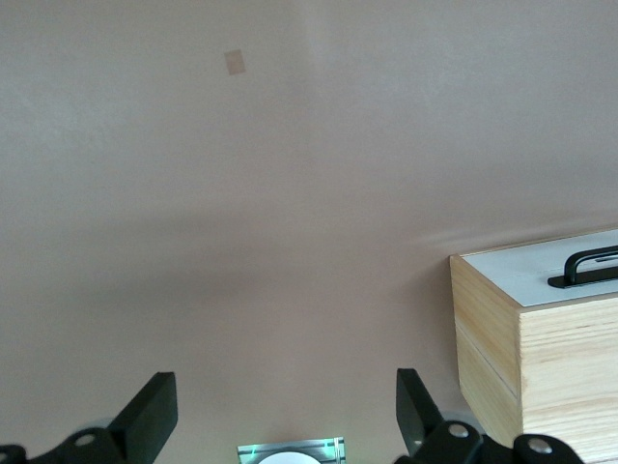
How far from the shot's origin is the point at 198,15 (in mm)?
495

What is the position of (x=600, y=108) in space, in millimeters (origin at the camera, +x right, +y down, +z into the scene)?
(416, -184, 535)

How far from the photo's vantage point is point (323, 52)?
1.672 feet

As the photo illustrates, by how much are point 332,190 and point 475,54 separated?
0.892 ft

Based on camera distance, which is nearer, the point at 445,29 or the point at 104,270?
the point at 445,29

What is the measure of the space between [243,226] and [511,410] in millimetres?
428

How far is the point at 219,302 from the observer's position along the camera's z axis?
23.68 inches

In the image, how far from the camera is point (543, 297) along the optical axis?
0.41m

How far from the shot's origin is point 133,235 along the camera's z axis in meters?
0.57

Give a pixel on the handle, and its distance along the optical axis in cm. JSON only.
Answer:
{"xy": [572, 269], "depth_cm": 42.1}

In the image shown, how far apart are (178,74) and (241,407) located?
1.789 ft

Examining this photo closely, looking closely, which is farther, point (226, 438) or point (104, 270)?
point (226, 438)

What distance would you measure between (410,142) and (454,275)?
0.700 feet

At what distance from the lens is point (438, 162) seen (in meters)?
0.55

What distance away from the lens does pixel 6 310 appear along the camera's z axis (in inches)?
23.64

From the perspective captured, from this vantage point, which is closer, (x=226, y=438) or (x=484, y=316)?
(x=484, y=316)

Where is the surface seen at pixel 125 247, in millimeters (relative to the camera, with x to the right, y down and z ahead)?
(-289, 18, 576)

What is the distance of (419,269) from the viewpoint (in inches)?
23.38
